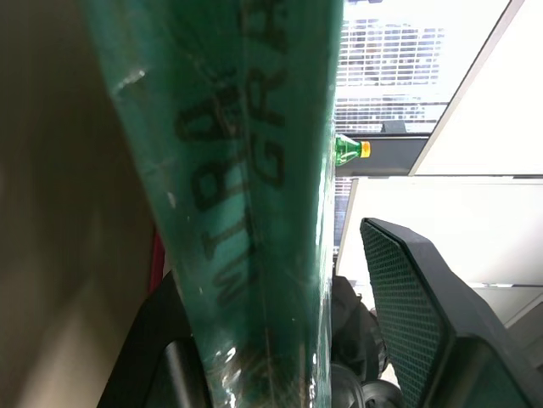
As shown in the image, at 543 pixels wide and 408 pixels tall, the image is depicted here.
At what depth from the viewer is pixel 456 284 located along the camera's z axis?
69 millimetres

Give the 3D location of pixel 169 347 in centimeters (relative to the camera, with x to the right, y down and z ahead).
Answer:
(-1.9, 2.6, 6.2)

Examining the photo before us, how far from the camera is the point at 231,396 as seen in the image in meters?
0.065

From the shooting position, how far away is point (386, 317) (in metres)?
0.090

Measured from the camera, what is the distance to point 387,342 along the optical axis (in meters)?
0.092

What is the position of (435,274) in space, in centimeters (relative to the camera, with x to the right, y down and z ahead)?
(3.5, 1.5, 7.0)

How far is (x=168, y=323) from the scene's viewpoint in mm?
66

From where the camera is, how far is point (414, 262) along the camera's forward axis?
0.073 meters

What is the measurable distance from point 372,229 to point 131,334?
69 mm

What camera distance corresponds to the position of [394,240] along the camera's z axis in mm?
82

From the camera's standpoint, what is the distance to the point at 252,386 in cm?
6.6

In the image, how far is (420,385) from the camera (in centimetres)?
6.9

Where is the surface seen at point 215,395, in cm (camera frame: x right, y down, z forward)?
(-1.1, 3.7, 6.4)
